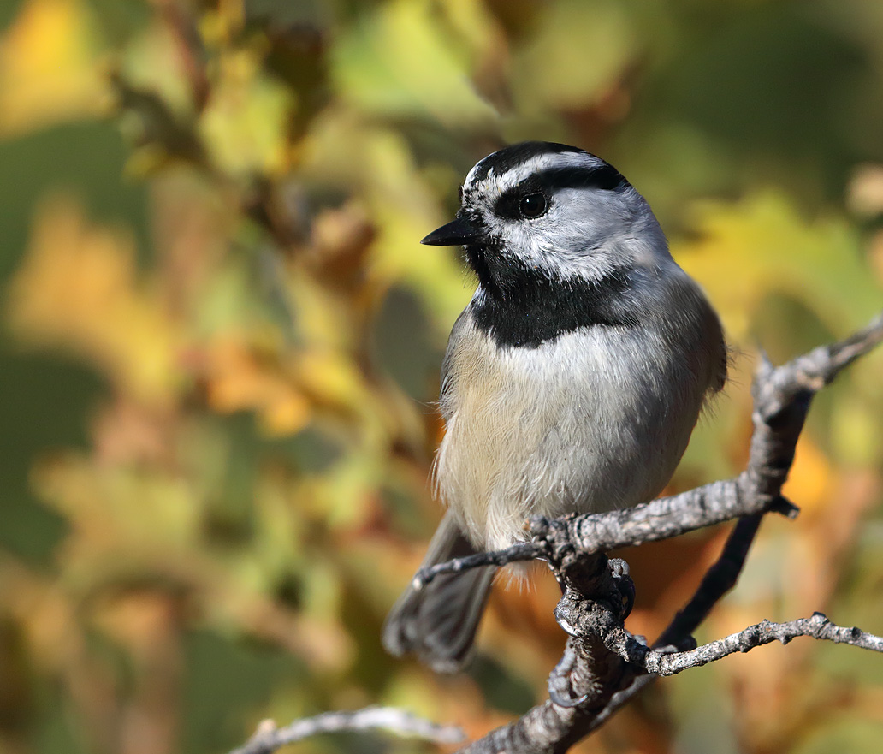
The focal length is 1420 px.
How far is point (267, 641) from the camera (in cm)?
28.2
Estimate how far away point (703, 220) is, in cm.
26.8
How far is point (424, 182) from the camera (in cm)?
27.7
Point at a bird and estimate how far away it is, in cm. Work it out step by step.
Pixel: (554, 371)
Edges: (462, 667), (612, 168)
Size in pixels = √((612 - 462)² + (667 - 168)²) = 521 px
Real size ≈ 9.3 cm
Distance = focal length × real size / size in pixels = 1420 × 9.3 / 521 = 25.3 cm
